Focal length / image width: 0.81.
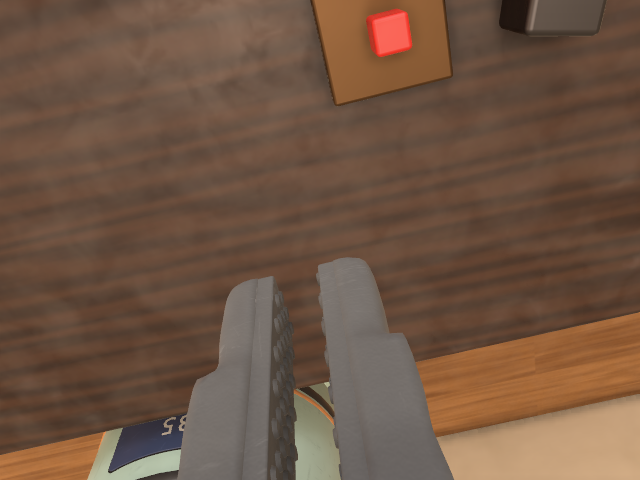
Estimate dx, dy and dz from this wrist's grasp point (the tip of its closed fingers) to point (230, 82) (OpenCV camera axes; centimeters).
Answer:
(-6.3, -12.2, 26.0)

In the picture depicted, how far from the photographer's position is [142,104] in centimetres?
39.8

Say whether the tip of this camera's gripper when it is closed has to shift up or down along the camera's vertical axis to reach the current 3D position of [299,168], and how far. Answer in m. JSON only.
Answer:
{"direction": "up", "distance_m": 0.062}

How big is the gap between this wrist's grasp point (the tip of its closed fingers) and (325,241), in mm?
328

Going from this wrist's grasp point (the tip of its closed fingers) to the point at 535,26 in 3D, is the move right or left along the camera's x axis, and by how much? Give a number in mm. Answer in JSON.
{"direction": "right", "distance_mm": 145}

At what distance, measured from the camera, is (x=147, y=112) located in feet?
1.316

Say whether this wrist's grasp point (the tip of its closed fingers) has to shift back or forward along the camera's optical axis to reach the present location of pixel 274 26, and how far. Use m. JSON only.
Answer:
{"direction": "forward", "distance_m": 0.244}

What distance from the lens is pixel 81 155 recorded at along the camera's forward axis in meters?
0.413

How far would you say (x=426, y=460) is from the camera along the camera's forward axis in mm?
63

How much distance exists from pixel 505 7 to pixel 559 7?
0.148ft

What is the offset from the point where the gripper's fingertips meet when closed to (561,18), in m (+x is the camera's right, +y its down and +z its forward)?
(0.161, -0.146, 0.203)

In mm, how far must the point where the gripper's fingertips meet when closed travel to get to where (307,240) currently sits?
326

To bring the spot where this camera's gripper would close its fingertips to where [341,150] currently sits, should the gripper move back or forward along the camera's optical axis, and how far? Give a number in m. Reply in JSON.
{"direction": "forward", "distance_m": 0.290}

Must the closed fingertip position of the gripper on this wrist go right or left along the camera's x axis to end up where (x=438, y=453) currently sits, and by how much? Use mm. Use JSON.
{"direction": "right", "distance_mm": 19}

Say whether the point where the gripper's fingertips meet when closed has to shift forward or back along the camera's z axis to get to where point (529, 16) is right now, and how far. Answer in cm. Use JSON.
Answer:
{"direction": "forward", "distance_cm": 20.3}

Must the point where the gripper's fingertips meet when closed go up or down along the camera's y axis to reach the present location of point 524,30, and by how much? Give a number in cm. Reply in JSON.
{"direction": "up", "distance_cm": 14.0}

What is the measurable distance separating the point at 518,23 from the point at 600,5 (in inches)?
1.95

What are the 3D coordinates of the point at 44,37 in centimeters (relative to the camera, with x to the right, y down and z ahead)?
(-19.7, -14.4, 37.2)

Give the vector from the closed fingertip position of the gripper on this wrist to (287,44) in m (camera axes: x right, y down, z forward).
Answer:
(-0.019, -0.147, 0.250)
